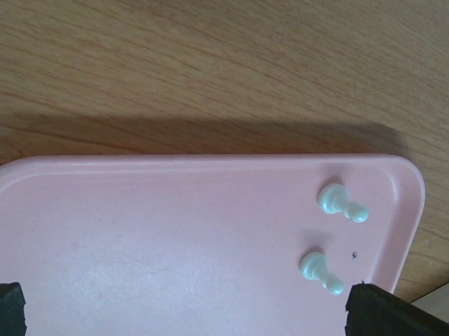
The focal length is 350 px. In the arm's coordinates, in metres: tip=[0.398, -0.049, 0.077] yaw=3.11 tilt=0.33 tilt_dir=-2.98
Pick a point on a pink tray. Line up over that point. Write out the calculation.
Pink tray: pixel (153, 263)
Where the gripper would land: (140, 211)
Error right in the image ≈ 0.005 m
Error up in the image ≈ -0.027 m
Image right, in the arm's axes = (cos(yaw), sin(yaw)) = (cos(3.11), sin(3.11)) = (-1.000, 0.032)
Image up, in the arm's axes = (-sin(yaw), cos(yaw)) = (-0.032, -1.000)
Move = error right · image right + error up · image up = 0.005 · (-1.000, 0.032) + (-0.027) · (-0.032, -1.000) = (-0.004, 0.027) m
New position = tip + move = (0.398, -0.049) + (-0.004, 0.027) = (0.394, -0.022) m
Distance to move = √((-0.004)² + 0.027²) = 0.027 m
Lined up already (within 0.02 m)? 0.027 ≥ 0.02, so no
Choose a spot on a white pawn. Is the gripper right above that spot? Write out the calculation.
White pawn: pixel (334, 200)
Where the gripper would land: (140, 211)
Error right in the image ≈ 0.095 m
Error up in the image ≈ -0.005 m, ignoring height (the point only appears above the landing spot because of the viewpoint)
Image right, in the arm's axes = (cos(yaw), sin(yaw)) = (cos(3.11), sin(3.11)) = (-1.000, 0.032)
Image up, in the arm's axes = (-sin(yaw), cos(yaw)) = (-0.032, -1.000)
Move = error right · image right + error up · image up = 0.095 · (-1.000, 0.032) + (-0.005) · (-0.032, -1.000) = (-0.095, 0.008) m
New position = tip + move = (0.398, -0.049) + (-0.095, 0.008) = (0.303, -0.041) m
Distance to move = √((-0.095)² + 0.008²) = 0.095 m
Lined up (within 0.02 m)? 0.095 ≥ 0.02, so no
